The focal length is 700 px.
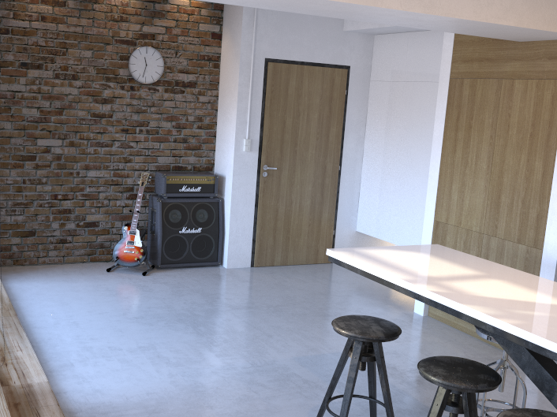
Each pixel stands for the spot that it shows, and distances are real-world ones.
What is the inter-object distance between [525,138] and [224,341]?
8.46ft

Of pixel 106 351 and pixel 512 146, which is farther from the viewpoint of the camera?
pixel 512 146

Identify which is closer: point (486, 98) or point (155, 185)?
point (486, 98)

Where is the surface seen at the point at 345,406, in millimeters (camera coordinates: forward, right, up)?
(3529, 337, -994)

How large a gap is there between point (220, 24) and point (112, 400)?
438 centimetres

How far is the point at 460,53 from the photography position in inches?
220

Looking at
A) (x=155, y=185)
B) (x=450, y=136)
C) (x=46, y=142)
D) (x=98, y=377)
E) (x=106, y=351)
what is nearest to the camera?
(x=98, y=377)

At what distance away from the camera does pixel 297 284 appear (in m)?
6.72

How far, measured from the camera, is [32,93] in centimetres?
635

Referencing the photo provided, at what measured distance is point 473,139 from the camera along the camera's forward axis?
5.47 metres

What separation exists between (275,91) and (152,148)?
1.36 metres

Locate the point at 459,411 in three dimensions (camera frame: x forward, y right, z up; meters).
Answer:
(3.05, 0.78, -0.87)

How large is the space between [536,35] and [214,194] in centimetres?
351

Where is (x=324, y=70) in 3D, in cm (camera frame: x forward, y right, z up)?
(724, 47, 142)

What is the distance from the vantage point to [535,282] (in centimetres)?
362

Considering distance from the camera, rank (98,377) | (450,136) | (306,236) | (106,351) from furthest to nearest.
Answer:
(306,236)
(450,136)
(106,351)
(98,377)

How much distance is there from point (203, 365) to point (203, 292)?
1680 millimetres

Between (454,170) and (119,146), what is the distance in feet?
10.5

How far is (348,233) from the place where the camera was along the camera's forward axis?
25.4 ft

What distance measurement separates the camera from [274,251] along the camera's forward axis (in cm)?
733

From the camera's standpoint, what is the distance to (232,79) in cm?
694

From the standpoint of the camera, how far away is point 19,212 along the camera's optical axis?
21.2ft

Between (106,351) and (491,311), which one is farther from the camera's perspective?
(106,351)
